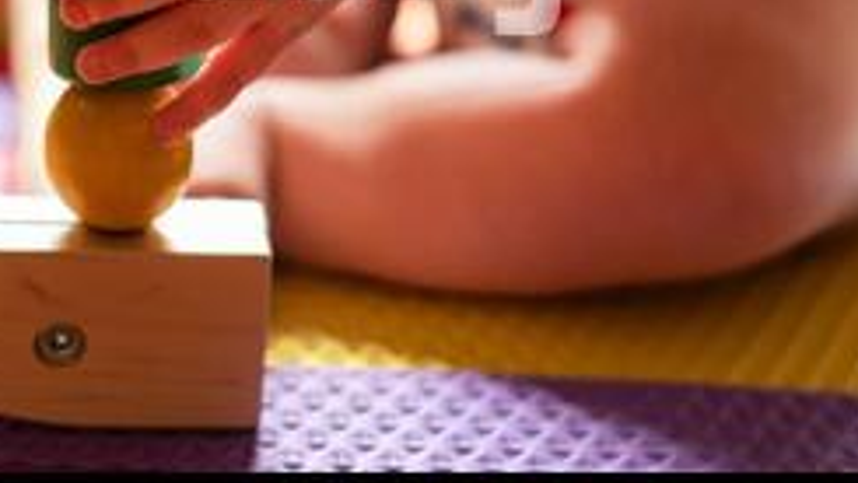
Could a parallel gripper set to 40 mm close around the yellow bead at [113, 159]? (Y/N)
Y.
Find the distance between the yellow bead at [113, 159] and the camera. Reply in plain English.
The z-distance from the camera to the yellow bead at [113, 159] is 0.60 m.
